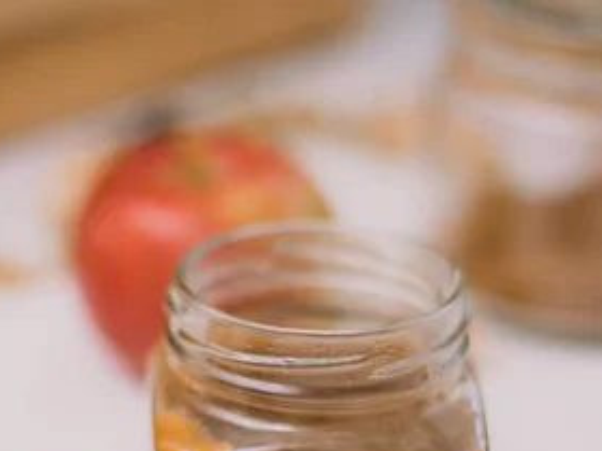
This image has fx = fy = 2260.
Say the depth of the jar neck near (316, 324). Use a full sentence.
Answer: Along the camera's viewing axis, the jar neck near (316, 324) is 51.4 cm out.
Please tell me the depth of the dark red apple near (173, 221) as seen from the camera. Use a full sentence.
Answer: Seen from the camera, the dark red apple near (173, 221) lies at a depth of 57.1 cm.
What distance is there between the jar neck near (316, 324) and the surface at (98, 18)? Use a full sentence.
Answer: The 3D distance between the jar neck near (316, 324) and the surface at (98, 18) comes to 28.2 cm.
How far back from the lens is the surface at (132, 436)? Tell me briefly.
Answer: The camera depth at the surface at (132, 436) is 57.0 cm.
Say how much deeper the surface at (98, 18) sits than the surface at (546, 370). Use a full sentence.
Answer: Along the depth axis, the surface at (98, 18) lies beyond the surface at (546, 370) by 16.1 cm.
